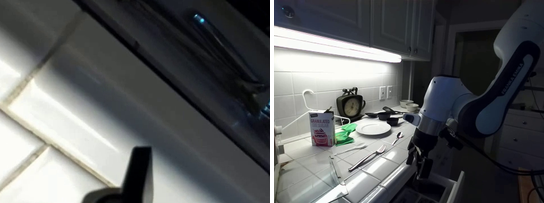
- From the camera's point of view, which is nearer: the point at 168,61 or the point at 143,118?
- The point at 143,118
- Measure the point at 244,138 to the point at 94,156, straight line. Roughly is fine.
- 20 cm
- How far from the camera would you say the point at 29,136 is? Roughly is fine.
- 21 cm
